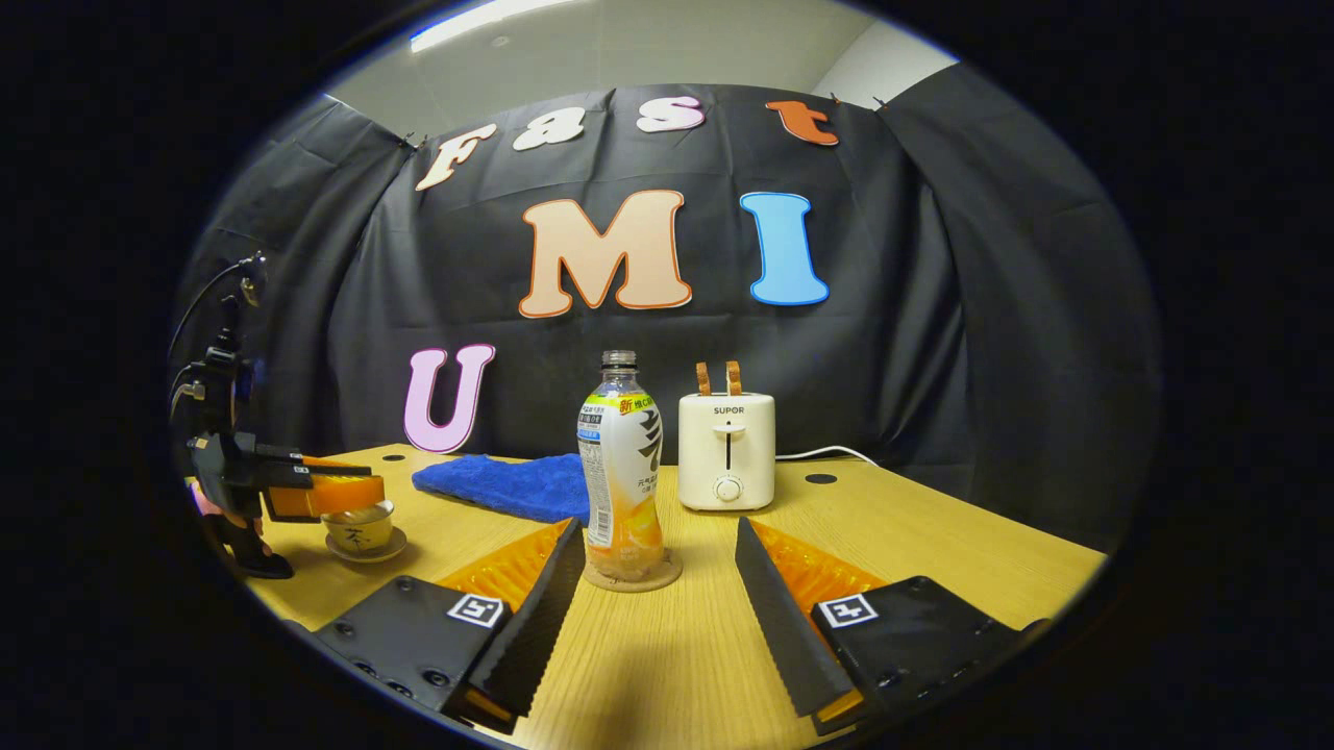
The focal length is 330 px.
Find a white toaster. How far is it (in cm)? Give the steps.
Location: (724, 423)
Edges: (678, 451), (774, 451)
Size in the image = 774 - 678 = 96 px
True size: about 12.2 cm
Distance from the camera = focal length * true size / size in the image = 330 * 12.2 / 96 = 41.9 cm
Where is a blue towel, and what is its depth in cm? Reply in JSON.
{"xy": [535, 491], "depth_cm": 40.4}
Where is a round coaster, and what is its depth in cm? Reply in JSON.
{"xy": [664, 574], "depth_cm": 25.2}
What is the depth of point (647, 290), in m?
0.691
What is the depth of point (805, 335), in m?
0.641
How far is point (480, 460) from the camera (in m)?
0.517
